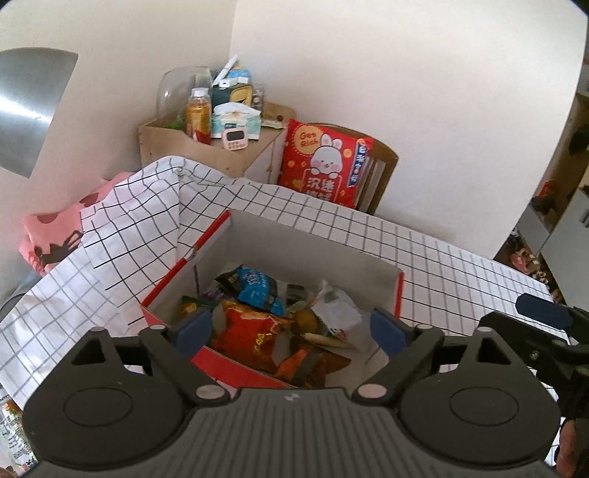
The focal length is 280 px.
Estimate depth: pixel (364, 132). approx. 107 cm
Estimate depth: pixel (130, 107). approx. 57 cm
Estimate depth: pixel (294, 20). approx. 83 cm
